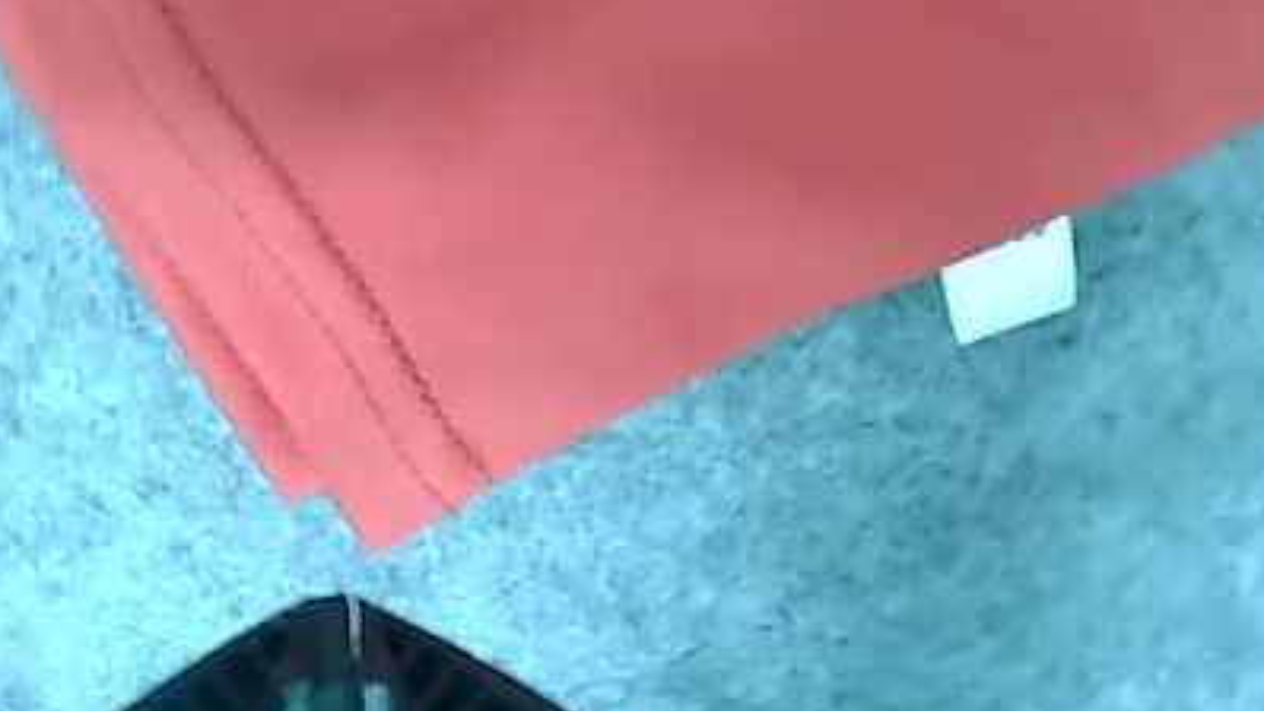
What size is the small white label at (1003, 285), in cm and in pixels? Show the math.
Actual size ≈ 1.6 cm
Edges: (948, 306), (1070, 261)
Size in pixels = √((1070 - 948)² + (306 - 261)²) = 130 px
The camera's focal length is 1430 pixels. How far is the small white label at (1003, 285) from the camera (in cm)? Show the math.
Depth = focal length × actual size / size in pixels = 1430 × 1.6 / 130 = 17.6 cm
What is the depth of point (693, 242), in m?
0.171
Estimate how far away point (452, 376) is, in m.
0.176
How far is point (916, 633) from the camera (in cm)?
20.7
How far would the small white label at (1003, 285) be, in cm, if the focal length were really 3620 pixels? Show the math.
Depth = focal length × actual size / size in pixels = 3620 × 1.6 / 130 = 44.6 cm
